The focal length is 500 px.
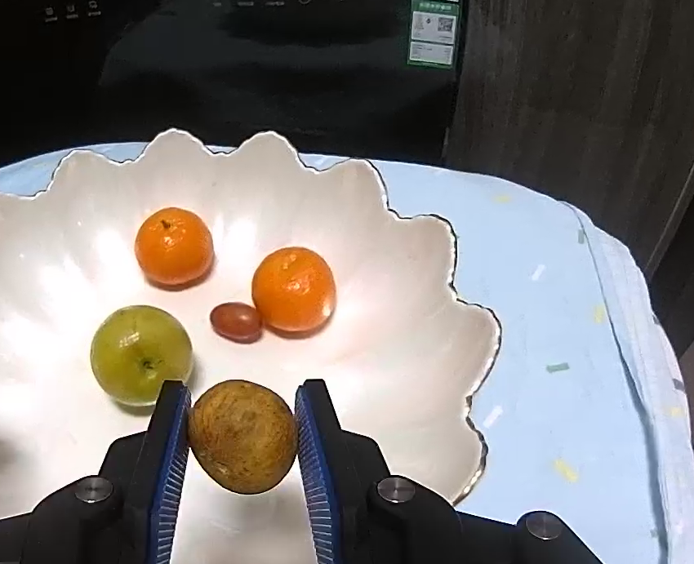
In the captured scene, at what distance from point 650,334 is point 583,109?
0.280 metres

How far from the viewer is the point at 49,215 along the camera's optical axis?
10.16 inches

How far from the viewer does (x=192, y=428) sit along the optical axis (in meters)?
0.107

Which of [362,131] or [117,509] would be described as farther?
[362,131]

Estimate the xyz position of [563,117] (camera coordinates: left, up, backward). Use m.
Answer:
(-0.234, 0.165, -0.469)

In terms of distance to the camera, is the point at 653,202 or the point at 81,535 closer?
the point at 81,535

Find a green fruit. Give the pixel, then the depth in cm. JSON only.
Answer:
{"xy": [141, 354], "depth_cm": 20.2}

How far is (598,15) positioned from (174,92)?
444mm

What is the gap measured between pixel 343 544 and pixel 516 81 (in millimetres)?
478

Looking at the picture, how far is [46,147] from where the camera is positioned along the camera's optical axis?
52.8 cm

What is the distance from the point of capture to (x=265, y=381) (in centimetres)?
24.3

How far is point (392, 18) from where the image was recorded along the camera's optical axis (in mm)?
414

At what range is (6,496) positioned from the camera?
17.0 centimetres

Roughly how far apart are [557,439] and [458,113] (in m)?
0.350

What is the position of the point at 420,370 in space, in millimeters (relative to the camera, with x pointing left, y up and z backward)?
(-34, -40, -225)

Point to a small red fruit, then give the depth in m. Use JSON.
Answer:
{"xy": [237, 321], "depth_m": 0.252}

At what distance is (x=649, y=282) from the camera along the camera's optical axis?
0.611 m

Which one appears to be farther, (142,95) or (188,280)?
(142,95)

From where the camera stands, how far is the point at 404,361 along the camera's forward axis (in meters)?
0.235
